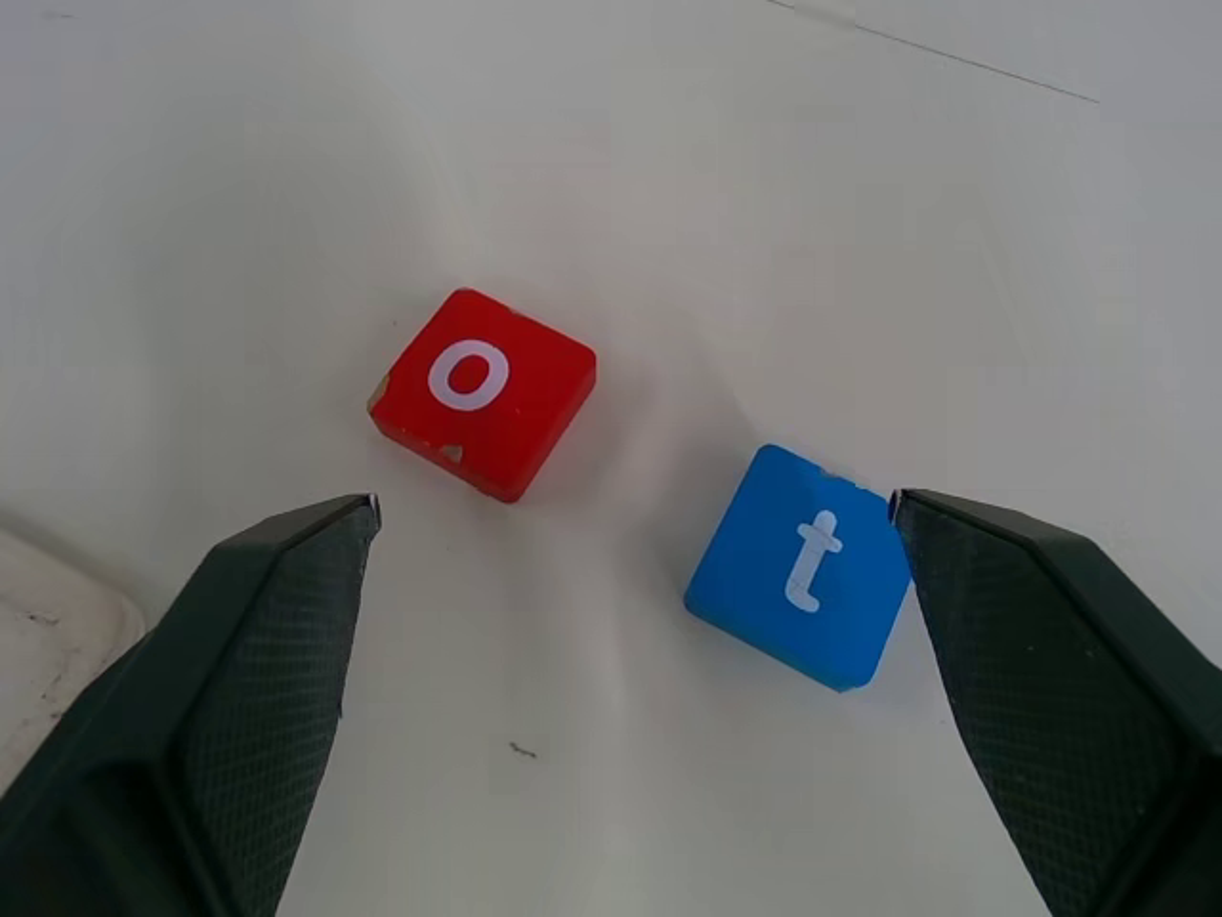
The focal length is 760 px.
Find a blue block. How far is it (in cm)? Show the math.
Pixel: (804, 568)
Opposite edges: (720, 524), (895, 612)
Size in pixels = sqrt((895 - 720)^2 + (612 - 524)^2) = 196 px
Physical size ≈ 3.2 cm
Depth = focal length * physical size / size in pixels = 760 * 3.2 / 196 = 12.4 cm
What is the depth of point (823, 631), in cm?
12.3
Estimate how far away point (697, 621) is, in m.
0.14
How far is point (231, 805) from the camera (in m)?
0.06
